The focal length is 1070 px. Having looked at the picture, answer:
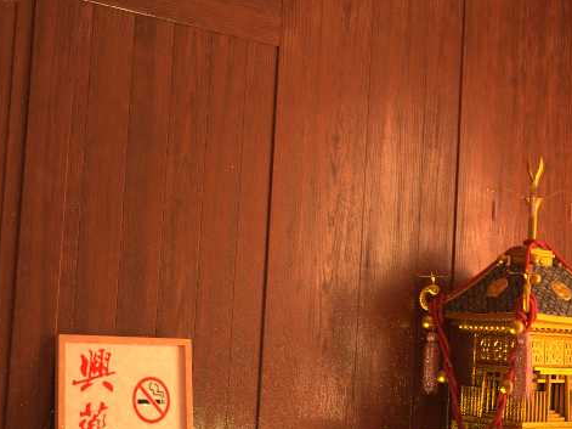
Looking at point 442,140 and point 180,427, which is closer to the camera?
point 180,427

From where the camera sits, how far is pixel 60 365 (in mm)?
3243

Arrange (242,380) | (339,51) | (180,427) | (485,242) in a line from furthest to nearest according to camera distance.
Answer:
(485,242)
(339,51)
(242,380)
(180,427)

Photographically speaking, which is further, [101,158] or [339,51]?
[339,51]

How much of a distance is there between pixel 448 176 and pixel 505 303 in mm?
651

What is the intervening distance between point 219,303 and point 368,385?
66 cm

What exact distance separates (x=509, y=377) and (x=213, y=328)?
39.3 inches

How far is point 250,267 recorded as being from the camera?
11.9ft

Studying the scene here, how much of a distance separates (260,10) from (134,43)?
1.54 ft

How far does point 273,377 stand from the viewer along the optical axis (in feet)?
11.9

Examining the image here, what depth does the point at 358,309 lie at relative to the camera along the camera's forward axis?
3.84 meters

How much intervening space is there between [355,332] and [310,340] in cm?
19

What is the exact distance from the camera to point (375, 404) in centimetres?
385

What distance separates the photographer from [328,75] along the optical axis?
385 cm

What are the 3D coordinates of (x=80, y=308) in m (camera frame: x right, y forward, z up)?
(-0.60, 3.34, -0.28)

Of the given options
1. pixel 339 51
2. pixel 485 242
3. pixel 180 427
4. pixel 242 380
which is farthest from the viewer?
pixel 485 242

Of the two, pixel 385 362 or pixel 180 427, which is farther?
pixel 385 362

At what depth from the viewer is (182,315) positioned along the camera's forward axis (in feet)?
11.5

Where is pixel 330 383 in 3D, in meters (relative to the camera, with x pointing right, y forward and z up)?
(0.16, 3.76, -0.59)

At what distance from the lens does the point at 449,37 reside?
414 cm

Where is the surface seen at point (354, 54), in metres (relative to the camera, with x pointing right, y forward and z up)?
(0.25, 3.91, 0.58)

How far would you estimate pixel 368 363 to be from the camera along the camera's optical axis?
3.85 m

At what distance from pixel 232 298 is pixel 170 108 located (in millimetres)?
639
